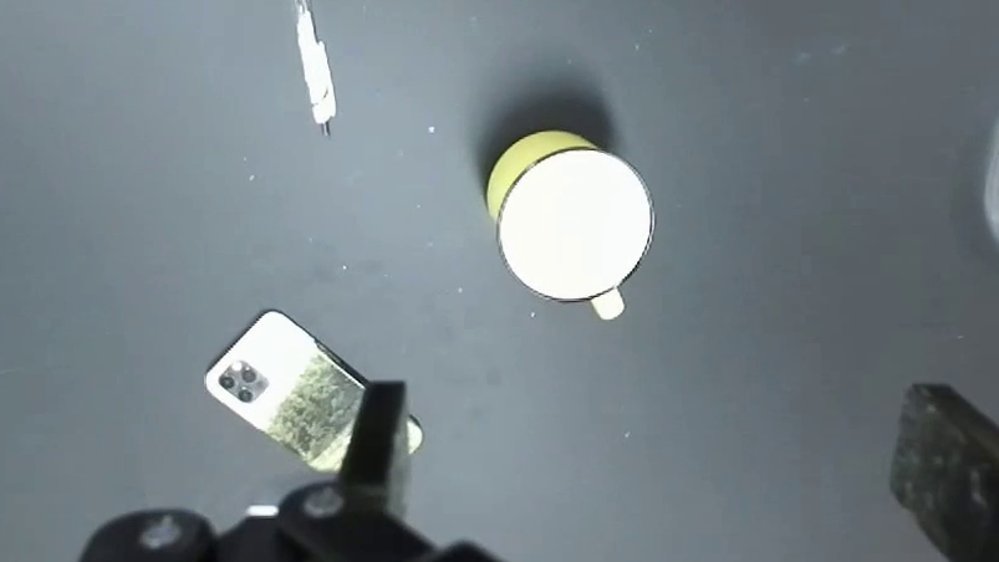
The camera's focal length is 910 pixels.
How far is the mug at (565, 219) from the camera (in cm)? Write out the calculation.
Actual size ≈ 9.4 cm
Opposite edges: (536, 293), (594, 147)
Size in the image = √((594 - 536)² + (293 - 147)²) = 157 px
Depth = focal length · actual size / size in the image = 910 · 9.4 / 157 = 54.5 cm
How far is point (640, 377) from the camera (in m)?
0.693
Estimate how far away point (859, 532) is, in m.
0.782
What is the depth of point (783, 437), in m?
0.732
